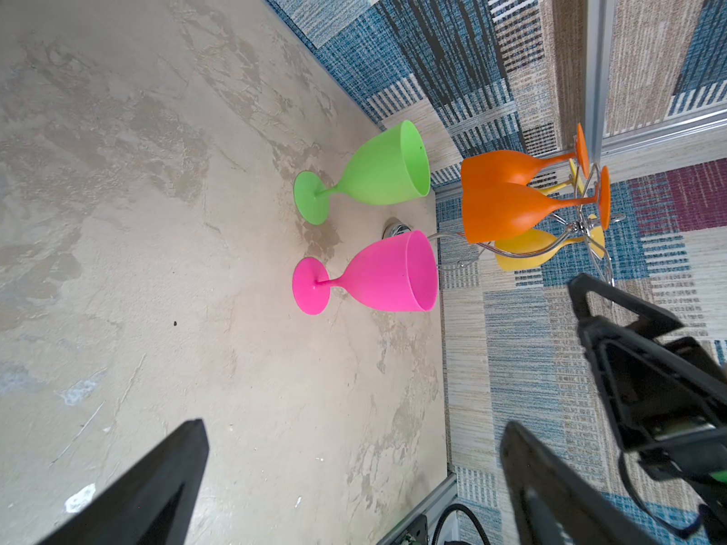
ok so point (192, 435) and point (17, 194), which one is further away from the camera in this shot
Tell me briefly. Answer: Point (17, 194) is more distant.
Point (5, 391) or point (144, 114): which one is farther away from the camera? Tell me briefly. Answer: Point (144, 114) is more distant.
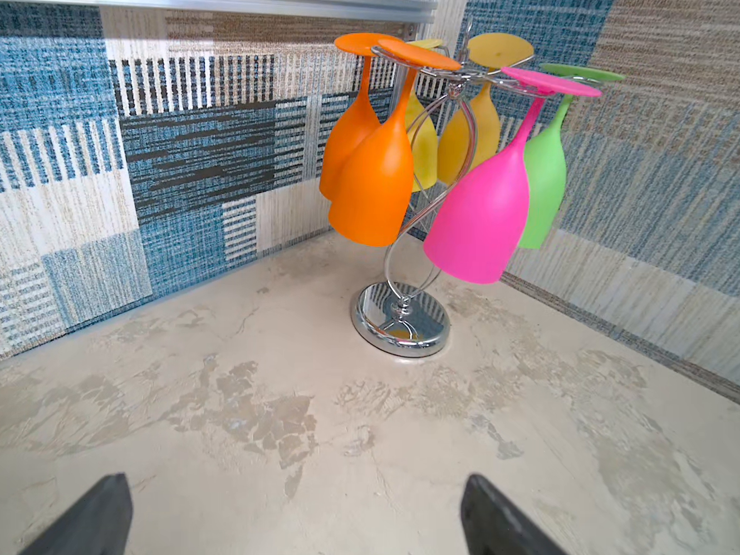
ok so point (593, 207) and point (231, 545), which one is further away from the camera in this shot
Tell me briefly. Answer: Point (593, 207) is more distant.
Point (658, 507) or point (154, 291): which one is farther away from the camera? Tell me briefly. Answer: Point (154, 291) is more distant.
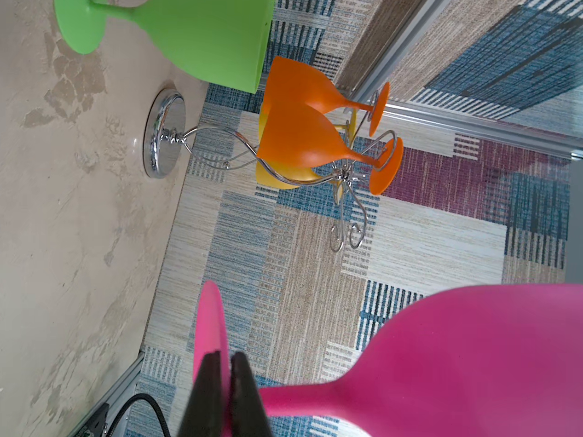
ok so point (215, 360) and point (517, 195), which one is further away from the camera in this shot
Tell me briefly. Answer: Point (517, 195) is more distant.
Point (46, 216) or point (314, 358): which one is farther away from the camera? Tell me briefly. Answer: Point (314, 358) is more distant.
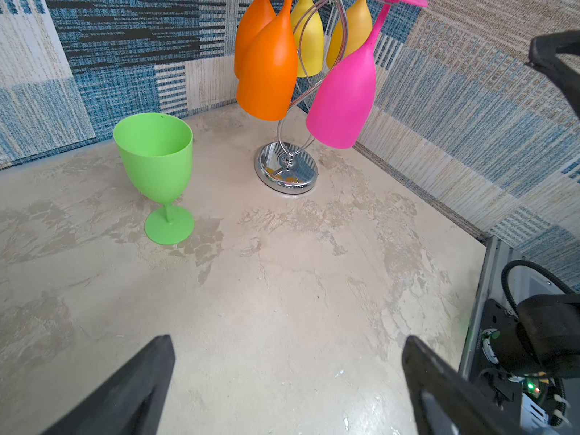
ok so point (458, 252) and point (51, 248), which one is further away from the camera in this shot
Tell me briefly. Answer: Point (458, 252) is more distant.
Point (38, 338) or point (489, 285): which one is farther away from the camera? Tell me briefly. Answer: Point (489, 285) is more distant.
